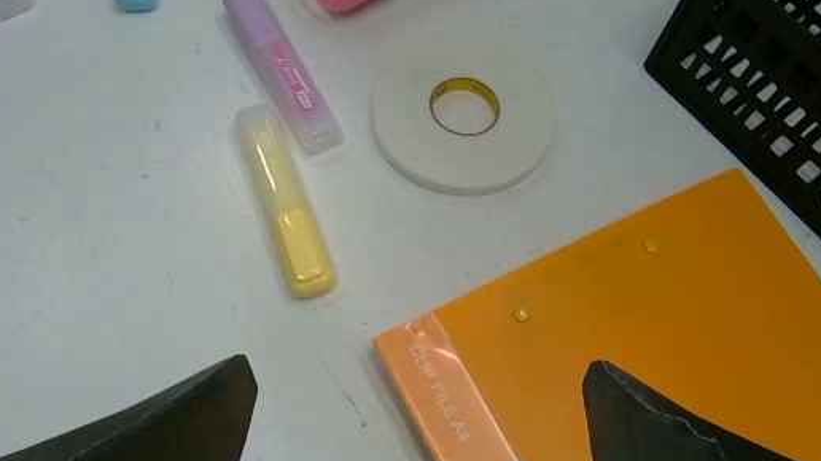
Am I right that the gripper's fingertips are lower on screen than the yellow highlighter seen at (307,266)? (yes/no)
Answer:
Yes.
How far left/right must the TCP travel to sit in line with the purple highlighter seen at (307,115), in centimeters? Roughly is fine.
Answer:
About 7 centimeters to the left.
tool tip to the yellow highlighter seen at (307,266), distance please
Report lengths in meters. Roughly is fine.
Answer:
The gap is 0.18 meters.
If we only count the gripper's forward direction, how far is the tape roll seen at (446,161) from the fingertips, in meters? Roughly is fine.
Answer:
0.21 meters or so.
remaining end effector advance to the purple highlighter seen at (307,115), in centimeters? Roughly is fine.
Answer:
Estimated 23 centimeters.
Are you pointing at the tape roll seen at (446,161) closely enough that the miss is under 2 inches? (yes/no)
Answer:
no
